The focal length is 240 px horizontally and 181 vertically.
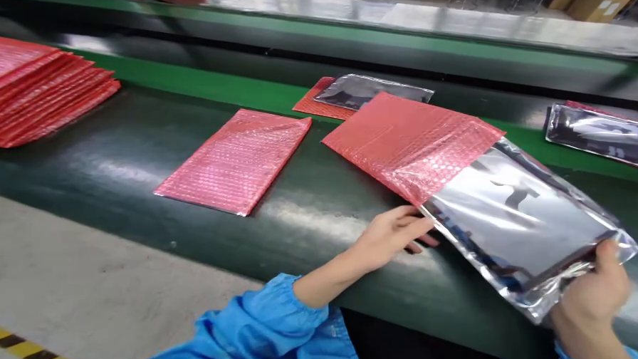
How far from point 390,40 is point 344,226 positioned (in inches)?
32.62

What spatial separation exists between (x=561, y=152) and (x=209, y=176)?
70.2cm

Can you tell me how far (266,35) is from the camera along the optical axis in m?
0.843

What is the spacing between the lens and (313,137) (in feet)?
1.687

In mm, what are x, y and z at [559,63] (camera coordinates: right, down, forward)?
(764, -484, 555)

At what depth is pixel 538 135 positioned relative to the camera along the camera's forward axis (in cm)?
44.2

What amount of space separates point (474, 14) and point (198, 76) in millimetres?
3235

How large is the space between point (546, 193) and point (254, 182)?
1.487ft

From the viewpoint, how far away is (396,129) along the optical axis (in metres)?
0.376

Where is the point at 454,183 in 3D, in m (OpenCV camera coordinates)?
(0.183, 0.010, 0.298)

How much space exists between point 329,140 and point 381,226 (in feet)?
0.838

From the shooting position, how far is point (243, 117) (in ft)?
1.826

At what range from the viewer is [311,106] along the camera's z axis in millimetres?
558

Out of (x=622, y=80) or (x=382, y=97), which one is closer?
(x=382, y=97)

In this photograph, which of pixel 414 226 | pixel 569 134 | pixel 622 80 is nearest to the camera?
pixel 414 226

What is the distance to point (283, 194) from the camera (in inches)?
18.03

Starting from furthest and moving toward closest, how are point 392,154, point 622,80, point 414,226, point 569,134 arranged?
point 622,80, point 569,134, point 392,154, point 414,226

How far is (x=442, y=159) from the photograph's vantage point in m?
0.306

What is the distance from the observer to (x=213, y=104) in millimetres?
607

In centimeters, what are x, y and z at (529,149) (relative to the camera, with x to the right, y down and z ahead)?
(43.9, -7.8, 41.5)

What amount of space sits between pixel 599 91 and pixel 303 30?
1035mm

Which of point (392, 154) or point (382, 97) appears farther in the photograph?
point (382, 97)

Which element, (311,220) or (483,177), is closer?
(483,177)
